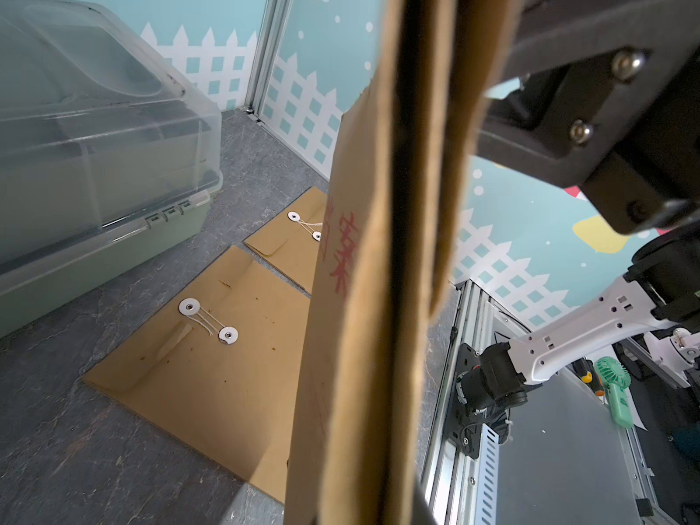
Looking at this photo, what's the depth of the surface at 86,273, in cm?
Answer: Approximately 34.3 cm.
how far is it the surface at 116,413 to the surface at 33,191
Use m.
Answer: Approximately 0.218 m.
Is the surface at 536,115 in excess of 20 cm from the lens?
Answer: No.
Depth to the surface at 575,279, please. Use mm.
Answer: Approximately 654 mm.
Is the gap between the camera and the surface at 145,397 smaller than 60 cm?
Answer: Yes.
